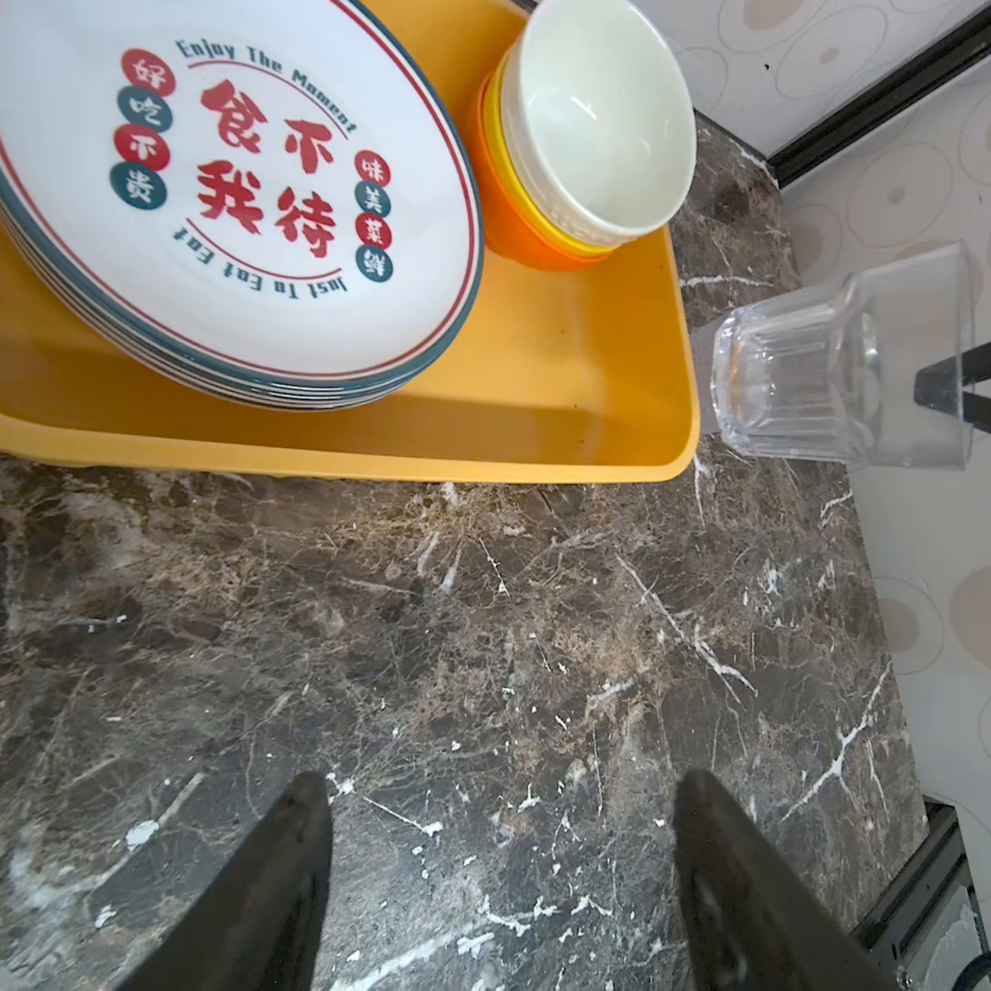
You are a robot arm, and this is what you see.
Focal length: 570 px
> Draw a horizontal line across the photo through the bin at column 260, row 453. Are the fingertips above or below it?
In the photo, the fingertips are below the bin at column 260, row 453.
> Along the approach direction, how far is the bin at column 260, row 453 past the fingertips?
Something like 10.4 centimetres.
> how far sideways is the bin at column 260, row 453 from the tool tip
7.4 centimetres left to line up with the bin at column 260, row 453.
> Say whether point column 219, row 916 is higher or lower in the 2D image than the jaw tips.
Point column 219, row 916 is lower in the 2D image.
